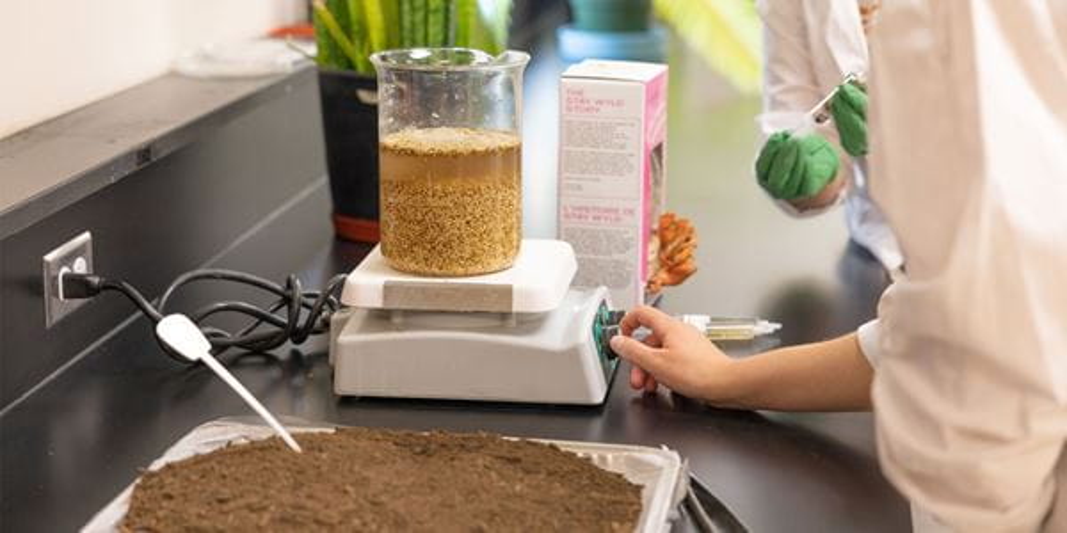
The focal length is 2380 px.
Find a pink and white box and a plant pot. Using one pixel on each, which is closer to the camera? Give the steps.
Pink and white box: at (612, 171), depth ≈ 202.1 cm
Plant pot: at (351, 151), depth ≈ 230.4 cm
Compare the depths: 202.1 < 230.4
Answer: pink and white box
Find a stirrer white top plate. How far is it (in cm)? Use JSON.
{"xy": [473, 290], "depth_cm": 184.6}
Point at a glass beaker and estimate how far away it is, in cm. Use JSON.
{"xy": [450, 159], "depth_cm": 186.8}
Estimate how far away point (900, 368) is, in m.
1.469
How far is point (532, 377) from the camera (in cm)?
184.8
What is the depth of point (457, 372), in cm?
185.4
